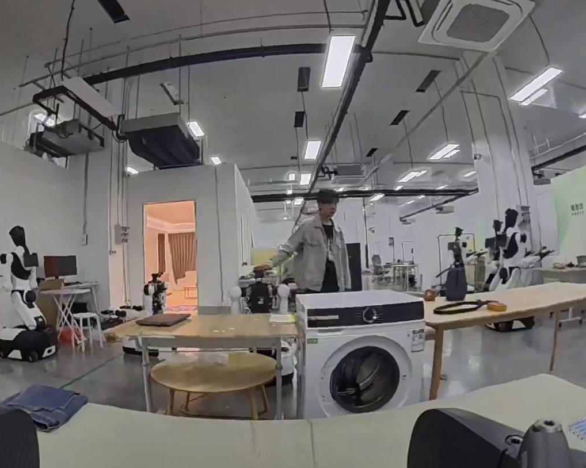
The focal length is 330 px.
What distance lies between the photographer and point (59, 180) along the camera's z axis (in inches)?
194.61

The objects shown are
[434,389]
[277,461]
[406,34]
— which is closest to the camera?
[277,461]

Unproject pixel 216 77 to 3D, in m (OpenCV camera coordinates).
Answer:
(-1.585, -3.584, 6.806)

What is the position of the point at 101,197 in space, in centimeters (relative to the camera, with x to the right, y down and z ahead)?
(-361.6, -74.9, 550.5)

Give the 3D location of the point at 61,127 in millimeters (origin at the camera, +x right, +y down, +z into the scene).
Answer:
(-3853, -1932, 4454)

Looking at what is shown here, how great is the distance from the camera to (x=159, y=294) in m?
3.486

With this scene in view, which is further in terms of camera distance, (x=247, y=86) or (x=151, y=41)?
(x=247, y=86)

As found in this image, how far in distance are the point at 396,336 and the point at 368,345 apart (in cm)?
14.5

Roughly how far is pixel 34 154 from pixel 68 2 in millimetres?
2918

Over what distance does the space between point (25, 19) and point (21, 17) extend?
9.4 centimetres

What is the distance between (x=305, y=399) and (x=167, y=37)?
6.148 meters

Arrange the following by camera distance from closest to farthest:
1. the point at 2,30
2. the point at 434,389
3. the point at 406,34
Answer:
the point at 434,389
the point at 2,30
the point at 406,34

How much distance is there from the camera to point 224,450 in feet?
2.369

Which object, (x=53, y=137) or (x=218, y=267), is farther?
(x=218, y=267)

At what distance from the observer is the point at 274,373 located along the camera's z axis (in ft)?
5.656

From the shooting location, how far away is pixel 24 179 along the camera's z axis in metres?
4.027

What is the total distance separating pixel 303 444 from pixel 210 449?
24.7 centimetres

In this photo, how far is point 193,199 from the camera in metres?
6.385

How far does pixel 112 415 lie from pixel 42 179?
5.478 metres

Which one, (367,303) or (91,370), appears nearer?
(367,303)

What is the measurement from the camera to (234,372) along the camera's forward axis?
5.649 ft

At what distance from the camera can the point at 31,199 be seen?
4.190 m

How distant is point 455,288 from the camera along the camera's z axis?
203.7cm
